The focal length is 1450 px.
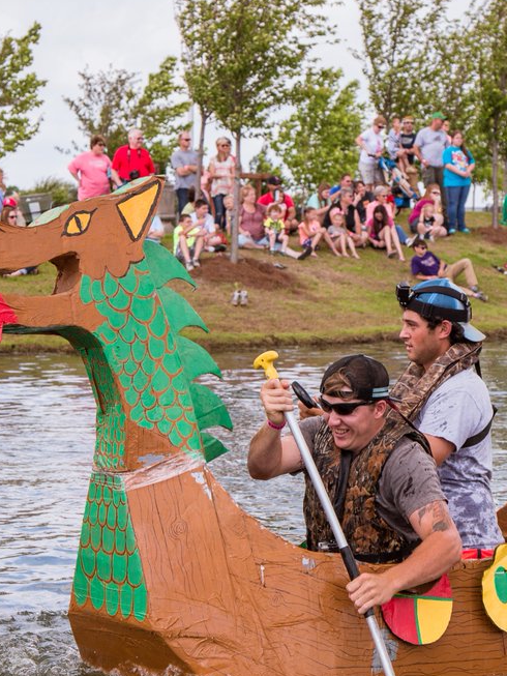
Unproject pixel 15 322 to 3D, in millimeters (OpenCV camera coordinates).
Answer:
(-894, -58, 5523)

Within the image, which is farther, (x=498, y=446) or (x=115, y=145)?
(x=115, y=145)

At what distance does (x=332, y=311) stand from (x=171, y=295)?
1979 cm

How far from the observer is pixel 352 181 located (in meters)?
30.6

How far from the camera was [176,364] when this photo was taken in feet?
19.7

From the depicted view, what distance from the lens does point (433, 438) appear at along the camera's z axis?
21.0 feet

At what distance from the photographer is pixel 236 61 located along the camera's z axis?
2696cm

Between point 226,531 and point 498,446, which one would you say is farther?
point 498,446

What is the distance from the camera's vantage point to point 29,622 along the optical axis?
25.7 feet

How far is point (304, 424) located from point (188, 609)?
42.1 inches

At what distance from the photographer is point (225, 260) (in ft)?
89.0

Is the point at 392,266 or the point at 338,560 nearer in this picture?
the point at 338,560

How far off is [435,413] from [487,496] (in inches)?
21.6

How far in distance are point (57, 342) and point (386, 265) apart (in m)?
8.53

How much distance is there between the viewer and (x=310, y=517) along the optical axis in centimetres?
633

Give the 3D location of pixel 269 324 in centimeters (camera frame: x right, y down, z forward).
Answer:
(27, -23, 2449)

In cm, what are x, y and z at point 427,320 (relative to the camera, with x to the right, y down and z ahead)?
(79, -8, 659)

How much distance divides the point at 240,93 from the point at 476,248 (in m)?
7.70

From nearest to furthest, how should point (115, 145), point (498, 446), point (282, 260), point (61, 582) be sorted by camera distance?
1. point (61, 582)
2. point (498, 446)
3. point (282, 260)
4. point (115, 145)

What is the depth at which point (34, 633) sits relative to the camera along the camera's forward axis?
7.60m

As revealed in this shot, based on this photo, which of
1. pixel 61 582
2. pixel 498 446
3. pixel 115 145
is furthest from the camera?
pixel 115 145

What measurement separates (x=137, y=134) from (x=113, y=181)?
0.99 meters

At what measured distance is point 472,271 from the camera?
2779 cm
